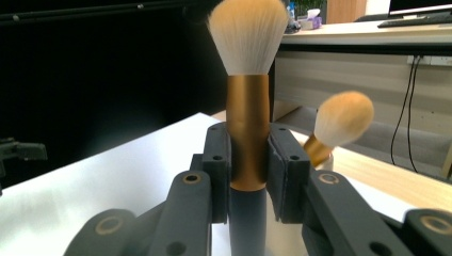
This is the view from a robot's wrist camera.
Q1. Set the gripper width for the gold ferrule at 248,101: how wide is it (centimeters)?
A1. 1.5 centimeters

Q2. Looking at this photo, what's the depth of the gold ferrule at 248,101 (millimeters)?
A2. 81 millimeters

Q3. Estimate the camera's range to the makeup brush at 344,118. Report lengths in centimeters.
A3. 19.3 centimeters

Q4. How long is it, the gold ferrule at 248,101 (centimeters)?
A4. 4.3 centimeters

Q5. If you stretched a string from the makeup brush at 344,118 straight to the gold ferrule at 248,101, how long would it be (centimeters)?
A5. 14.5 centimeters

